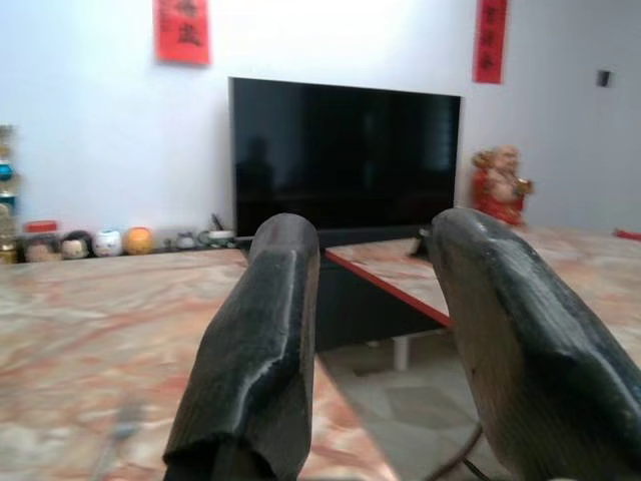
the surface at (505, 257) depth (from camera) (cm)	7
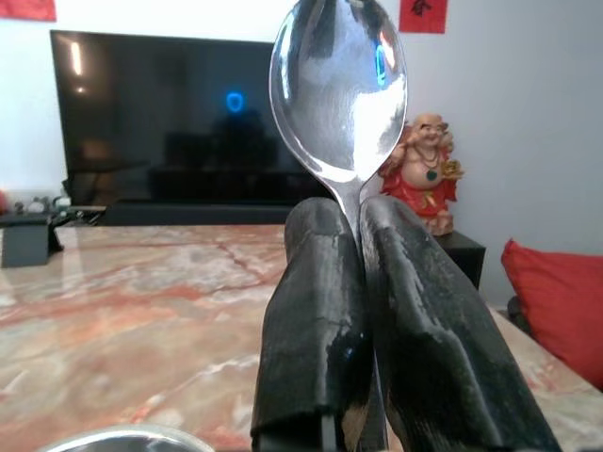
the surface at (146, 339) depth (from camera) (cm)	42
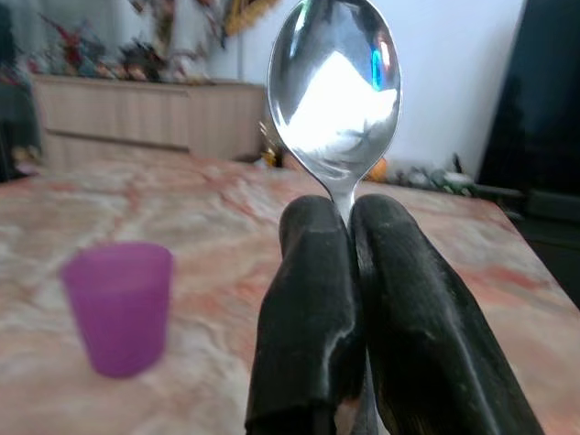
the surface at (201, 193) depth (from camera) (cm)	68
